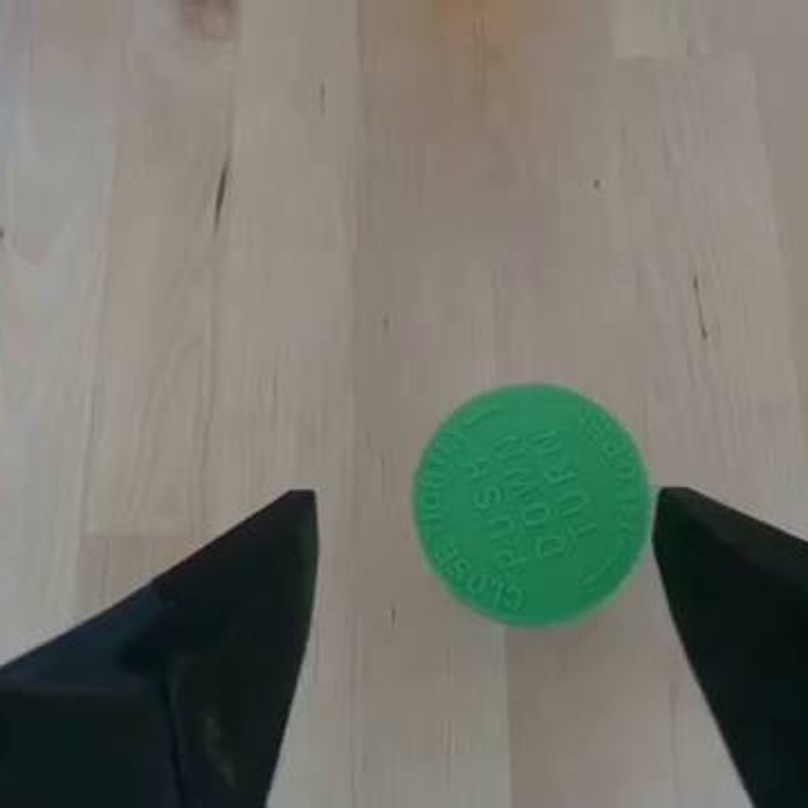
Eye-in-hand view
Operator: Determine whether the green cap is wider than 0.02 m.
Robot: Yes.
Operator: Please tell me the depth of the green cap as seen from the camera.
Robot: About 0.129 m.
